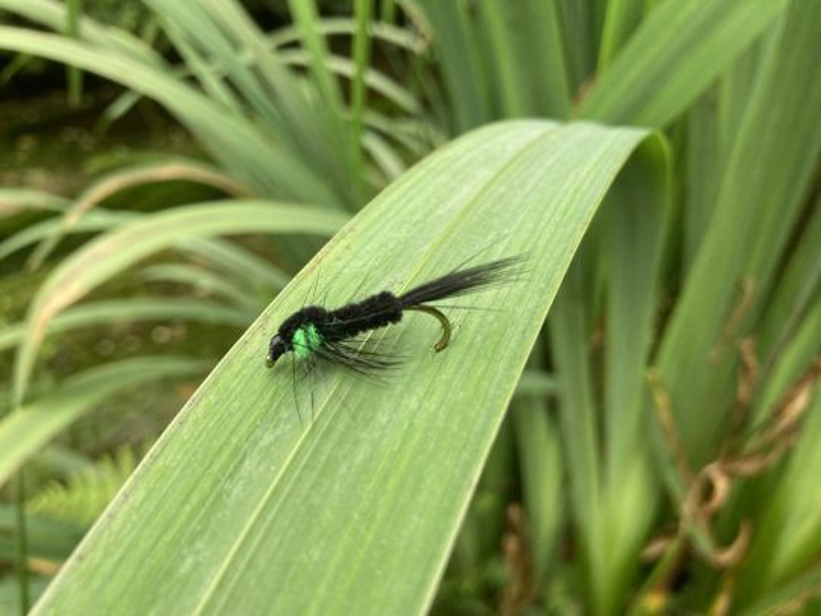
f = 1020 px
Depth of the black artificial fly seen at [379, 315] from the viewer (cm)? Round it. 11 centimeters
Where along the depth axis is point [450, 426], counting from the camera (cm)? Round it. 10 centimeters
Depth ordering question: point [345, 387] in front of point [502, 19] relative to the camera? yep
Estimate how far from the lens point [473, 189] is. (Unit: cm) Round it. 13 centimeters
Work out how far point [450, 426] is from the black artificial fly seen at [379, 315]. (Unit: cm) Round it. 2 centimeters
